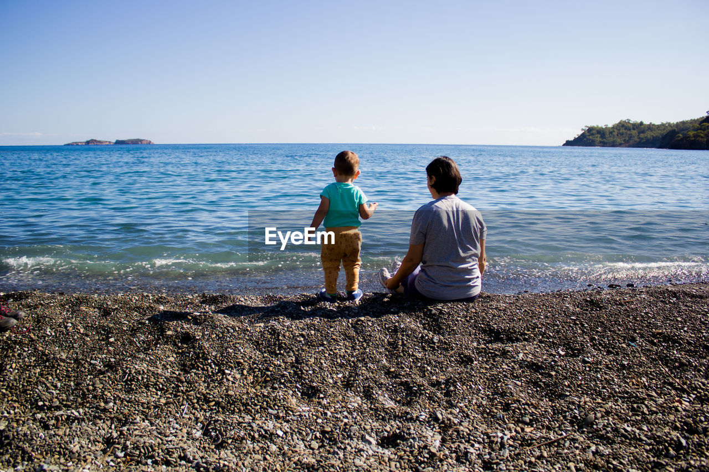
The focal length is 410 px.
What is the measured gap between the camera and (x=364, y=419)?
2861mm

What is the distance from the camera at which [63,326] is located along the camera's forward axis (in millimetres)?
3904

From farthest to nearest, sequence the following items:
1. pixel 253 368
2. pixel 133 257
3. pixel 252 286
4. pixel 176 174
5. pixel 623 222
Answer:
pixel 176 174 > pixel 623 222 > pixel 133 257 > pixel 252 286 > pixel 253 368

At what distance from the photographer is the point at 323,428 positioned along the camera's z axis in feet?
9.02

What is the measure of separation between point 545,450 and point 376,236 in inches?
305

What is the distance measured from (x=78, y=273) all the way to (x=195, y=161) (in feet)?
140

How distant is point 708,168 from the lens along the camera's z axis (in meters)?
34.8

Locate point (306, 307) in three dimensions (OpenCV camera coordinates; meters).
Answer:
(-0.58, 0.86, 4.86)

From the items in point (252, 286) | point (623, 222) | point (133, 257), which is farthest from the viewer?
point (623, 222)

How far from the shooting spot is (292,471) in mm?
2379

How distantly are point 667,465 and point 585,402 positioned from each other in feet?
2.05

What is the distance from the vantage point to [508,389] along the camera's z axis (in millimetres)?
3170

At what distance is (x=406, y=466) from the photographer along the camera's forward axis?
7.99 feet

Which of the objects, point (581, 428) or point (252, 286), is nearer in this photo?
point (581, 428)

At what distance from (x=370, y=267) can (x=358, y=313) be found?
3338mm

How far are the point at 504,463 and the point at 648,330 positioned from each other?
8.82 ft

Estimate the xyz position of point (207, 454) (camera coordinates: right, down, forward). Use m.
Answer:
(-0.89, 1.33, 2.47)

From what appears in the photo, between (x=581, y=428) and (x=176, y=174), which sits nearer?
(x=581, y=428)

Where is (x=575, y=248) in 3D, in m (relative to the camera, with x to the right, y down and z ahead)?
(4.99, 0.29, 9.13)

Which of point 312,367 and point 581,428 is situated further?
point 312,367

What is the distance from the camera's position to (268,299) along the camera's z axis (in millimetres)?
5375

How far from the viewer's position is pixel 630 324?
4.24m

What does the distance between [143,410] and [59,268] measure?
6296 millimetres
